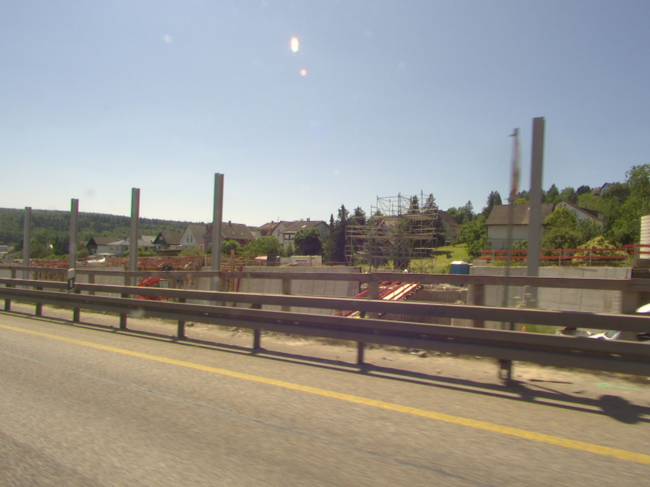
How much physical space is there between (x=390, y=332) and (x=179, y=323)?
1712 centimetres

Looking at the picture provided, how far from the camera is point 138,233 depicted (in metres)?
17.2

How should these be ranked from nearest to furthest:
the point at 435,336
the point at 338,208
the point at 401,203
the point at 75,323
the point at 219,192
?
the point at 75,323
the point at 219,192
the point at 435,336
the point at 401,203
the point at 338,208

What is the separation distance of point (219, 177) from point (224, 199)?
29.0 inches

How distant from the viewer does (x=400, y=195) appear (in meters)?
41.4

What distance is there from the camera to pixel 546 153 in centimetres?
868

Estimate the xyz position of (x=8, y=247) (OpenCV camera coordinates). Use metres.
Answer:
(-11.74, 0.16, 15.76)

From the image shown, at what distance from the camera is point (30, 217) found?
22.9 metres

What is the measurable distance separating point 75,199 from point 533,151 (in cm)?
1978

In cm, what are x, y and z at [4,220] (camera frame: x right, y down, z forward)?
(-1172, -80, 1555)

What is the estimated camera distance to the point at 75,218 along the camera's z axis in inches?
786

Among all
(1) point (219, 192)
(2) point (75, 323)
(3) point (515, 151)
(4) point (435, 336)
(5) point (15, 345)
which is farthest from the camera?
(4) point (435, 336)

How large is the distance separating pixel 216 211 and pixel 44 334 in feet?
22.4

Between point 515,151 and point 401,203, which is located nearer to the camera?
point 515,151

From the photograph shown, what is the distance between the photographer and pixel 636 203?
64.9 metres

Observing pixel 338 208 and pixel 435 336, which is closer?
pixel 435 336

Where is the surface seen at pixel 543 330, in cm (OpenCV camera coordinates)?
(294, 112, 533)

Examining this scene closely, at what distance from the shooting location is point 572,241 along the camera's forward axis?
178ft

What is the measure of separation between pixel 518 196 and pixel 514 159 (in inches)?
19.2

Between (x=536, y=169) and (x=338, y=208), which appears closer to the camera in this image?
(x=536, y=169)

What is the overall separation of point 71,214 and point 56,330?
1319cm

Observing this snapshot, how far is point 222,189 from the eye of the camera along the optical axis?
14.5 m

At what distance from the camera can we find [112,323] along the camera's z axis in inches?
380
